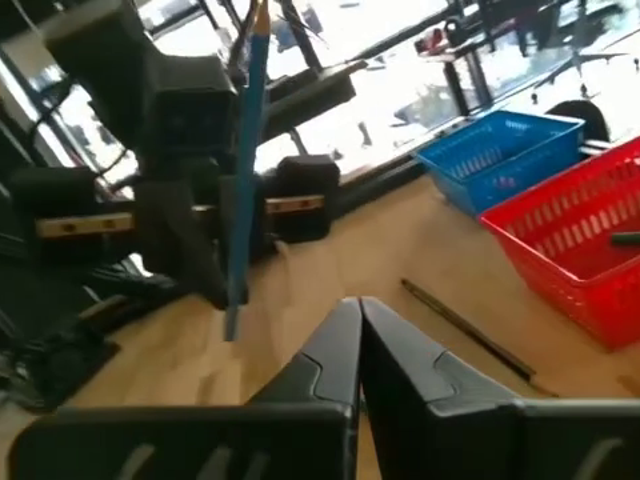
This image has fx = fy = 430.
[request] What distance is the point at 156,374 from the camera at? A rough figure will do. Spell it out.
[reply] forty-four centimetres
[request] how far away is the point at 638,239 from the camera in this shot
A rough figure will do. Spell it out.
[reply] twenty-eight centimetres
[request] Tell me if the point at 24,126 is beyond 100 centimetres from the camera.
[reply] yes
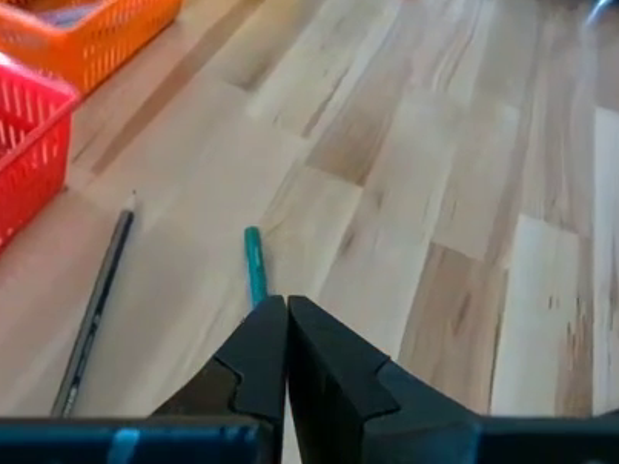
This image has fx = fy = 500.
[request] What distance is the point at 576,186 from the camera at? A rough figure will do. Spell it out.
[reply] thirty-three centimetres
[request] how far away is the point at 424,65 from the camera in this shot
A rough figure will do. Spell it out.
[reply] thirty-nine centimetres
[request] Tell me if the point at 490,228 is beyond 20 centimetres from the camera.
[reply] yes
